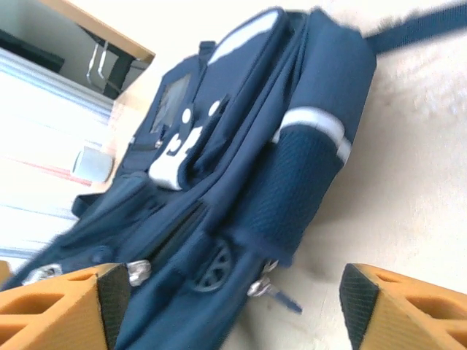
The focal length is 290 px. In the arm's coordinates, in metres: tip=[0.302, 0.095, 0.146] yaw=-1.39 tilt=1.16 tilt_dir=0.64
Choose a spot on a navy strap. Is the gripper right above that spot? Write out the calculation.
Navy strap: at (440, 22)
Spot straight below the gripper: (393, 300)
Gap right in the image ~ 0.079 m
Gap up in the image ~ 0.178 m
Image right, in the arm's axes = (cos(yaw), sin(yaw)) = (cos(-1.39), sin(-1.39)) = (0.180, -0.984)
Image up, in the arm's axes = (-sin(yaw), cos(yaw)) = (0.984, 0.180)
Move = gap right * image right + gap up * image up = 0.079 * (0.180, -0.984) + 0.178 * (0.984, 0.180) = (0.189, -0.046) m
New position = tip + move = (0.302, 0.095) + (0.189, -0.046) = (0.491, 0.049) m
Length of the move = sqrt(0.189**2 + (-0.046)**2) = 0.195 m
Lined up (within 0.02 m)? 0.195 >= 0.02, so no
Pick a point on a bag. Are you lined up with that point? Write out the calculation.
Bag: at (238, 149)
Spot straight below the gripper: (393, 300)
Gap right in the image ~ -0.043 m
Gap up in the image ~ 0.091 m
Image right, in the arm's axes = (cos(yaw), sin(yaw)) = (cos(-1.39), sin(-1.39)) = (0.180, -0.984)
Image up, in the arm's axes = (-sin(yaw), cos(yaw)) = (0.984, 0.180)
Move = gap right * image right + gap up * image up = -0.043 * (0.180, -0.984) + 0.091 * (0.984, 0.180) = (0.082, 0.059) m
New position = tip + move = (0.302, 0.095) + (0.082, 0.059) = (0.384, 0.154) m
Length of the move = sqrt(0.082**2 + 0.059**2) = 0.101 m
Lined up (within 0.02 m)? 0.101 >= 0.02, so no
